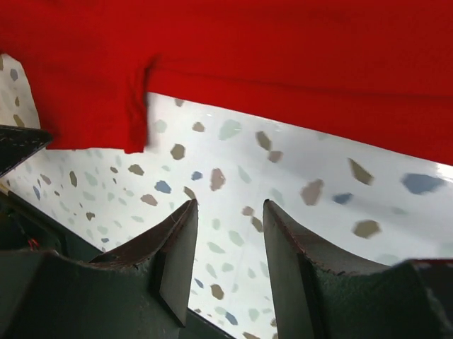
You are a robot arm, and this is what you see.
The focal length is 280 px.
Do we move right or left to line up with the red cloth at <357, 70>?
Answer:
right
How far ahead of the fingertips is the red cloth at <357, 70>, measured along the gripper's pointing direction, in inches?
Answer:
1.9
